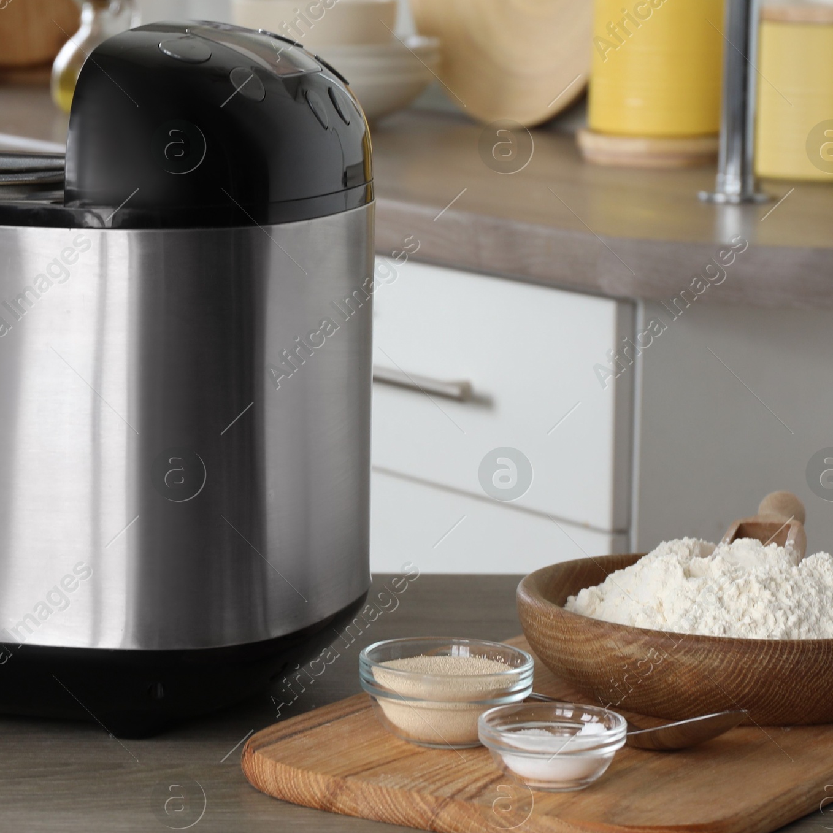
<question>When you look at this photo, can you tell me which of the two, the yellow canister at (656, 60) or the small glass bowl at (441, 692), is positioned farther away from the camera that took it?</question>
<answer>The yellow canister.</answer>
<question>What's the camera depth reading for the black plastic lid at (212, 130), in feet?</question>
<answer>Roughly 4 ft.</answer>
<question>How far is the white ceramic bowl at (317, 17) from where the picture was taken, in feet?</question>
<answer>Roughly 8 ft.</answer>
